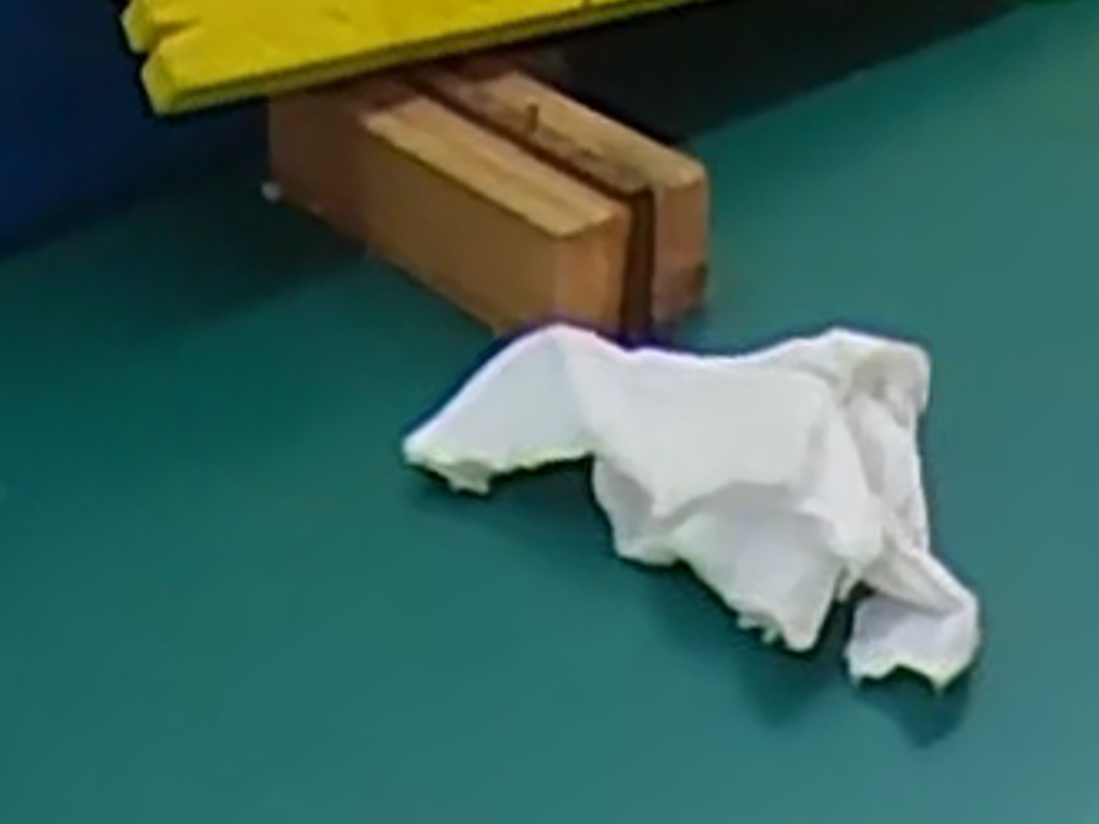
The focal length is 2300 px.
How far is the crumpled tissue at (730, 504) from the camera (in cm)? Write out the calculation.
Edges: (452, 396), (979, 652)
Actual size ≈ 9.7 cm
Size in the image = √((979 − 452)² + (652 − 396)²) = 586 px
Depth = focal length × actual size / size in the image = 2300 × 9.7 / 586 = 38.1 cm
